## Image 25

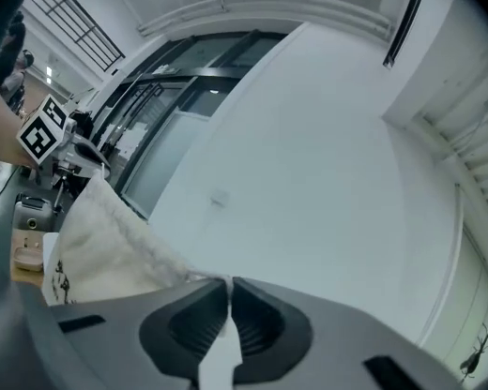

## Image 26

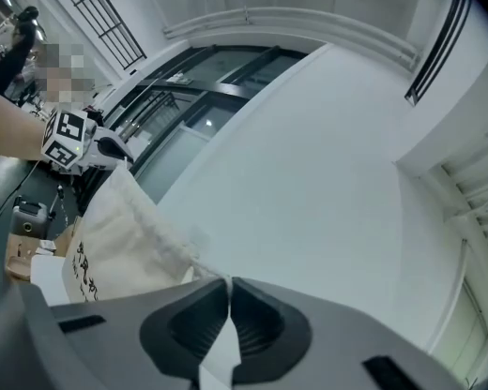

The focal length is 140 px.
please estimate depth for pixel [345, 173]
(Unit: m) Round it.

0.75 metres

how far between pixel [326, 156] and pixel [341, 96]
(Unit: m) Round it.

0.76 metres

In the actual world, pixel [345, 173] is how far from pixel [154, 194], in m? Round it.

1.64 metres

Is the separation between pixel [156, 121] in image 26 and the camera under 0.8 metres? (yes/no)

no

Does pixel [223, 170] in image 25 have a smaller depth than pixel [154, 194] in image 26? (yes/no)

yes

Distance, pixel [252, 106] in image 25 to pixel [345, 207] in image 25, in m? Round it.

0.92 metres

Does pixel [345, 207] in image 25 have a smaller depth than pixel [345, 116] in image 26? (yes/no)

yes

